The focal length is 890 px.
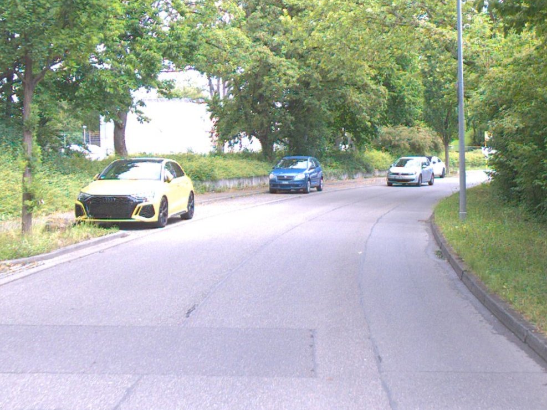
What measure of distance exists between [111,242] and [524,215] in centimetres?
1041

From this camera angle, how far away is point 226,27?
42.2m

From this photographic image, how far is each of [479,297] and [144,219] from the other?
31.9ft

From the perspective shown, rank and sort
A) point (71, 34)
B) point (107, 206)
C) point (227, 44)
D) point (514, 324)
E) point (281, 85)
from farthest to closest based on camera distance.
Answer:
point (281, 85)
point (227, 44)
point (107, 206)
point (71, 34)
point (514, 324)

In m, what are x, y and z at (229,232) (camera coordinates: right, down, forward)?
(-0.92, 0.54, 18.61)

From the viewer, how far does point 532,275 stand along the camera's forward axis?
9780 millimetres

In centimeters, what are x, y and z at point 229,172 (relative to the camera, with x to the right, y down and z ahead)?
(-182, -131, 3741)

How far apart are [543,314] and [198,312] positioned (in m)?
3.36

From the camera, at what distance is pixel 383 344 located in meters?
7.59

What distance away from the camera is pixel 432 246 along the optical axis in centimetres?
1632

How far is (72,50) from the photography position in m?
14.6

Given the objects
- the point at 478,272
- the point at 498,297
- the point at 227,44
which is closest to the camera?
the point at 498,297

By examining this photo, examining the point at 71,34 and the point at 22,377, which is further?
the point at 71,34

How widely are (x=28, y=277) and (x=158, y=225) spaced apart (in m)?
7.68

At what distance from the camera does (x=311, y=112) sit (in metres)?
48.8

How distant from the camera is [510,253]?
1223cm

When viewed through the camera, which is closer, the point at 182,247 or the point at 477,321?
the point at 477,321

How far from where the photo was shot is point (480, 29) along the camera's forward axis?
2273cm

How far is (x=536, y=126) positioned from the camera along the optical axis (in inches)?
765

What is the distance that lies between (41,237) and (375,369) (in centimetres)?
946

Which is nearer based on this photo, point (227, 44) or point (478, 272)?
point (478, 272)

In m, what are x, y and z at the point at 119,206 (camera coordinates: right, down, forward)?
(-3.10, 0.03, 18.23)

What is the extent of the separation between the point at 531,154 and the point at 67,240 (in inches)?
382
